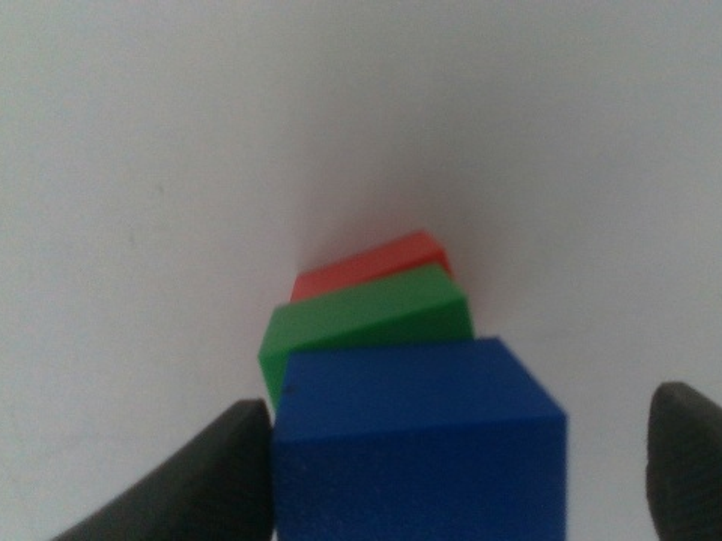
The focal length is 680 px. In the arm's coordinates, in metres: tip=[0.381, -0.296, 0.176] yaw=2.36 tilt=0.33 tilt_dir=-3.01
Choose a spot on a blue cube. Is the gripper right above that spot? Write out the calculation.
Blue cube: pixel (420, 441)
Spot straight below the gripper: (472, 431)
Offset right in the image ≈ -0.010 m
Offset up in the image ≈ 0.000 m
Image right, in the arm's axes = (cos(yaw), sin(yaw)) = (cos(2.36), sin(2.36)) = (-0.710, 0.704)
Image up, in the arm's axes = (-sin(yaw), cos(yaw)) = (-0.704, -0.710)
Move = offset right * image right + offset up * image up = -0.010 * (-0.710, 0.704) + 0.000 * (-0.704, -0.710) = (0.007, -0.007) m
New position = tip + move = (0.381, -0.296) + (0.007, -0.007) = (0.388, -0.303) m
Distance to move = sqrt(0.007^2 + (-0.007)^2) = 0.010 m
Lined up (within 0.02 m)? 0.010 < 0.02, so yes
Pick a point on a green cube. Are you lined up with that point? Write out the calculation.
Green cube: pixel (406, 308)
Spot straight below the gripper: (472, 431)
Offset right in the image ≈ -0.003 m
Offset up in the image ≈ 0.013 m
Image right, in the arm's axes = (cos(yaw), sin(yaw)) = (cos(2.36), sin(2.36)) = (-0.710, 0.704)
Image up, in the arm's axes = (-sin(yaw), cos(yaw)) = (-0.704, -0.710)
Move = offset right * image right + offset up * image up = -0.003 * (-0.710, 0.704) + 0.013 * (-0.704, -0.710) = (-0.007, -0.011) m
New position = tip + move = (0.381, -0.296) + (-0.007, -0.011) = (0.374, -0.307) m
Distance to move = sqrt((-0.007)^2 + (-0.011)^2) = 0.013 m
Lined up (within 0.02 m)? 0.013 < 0.02, so yes
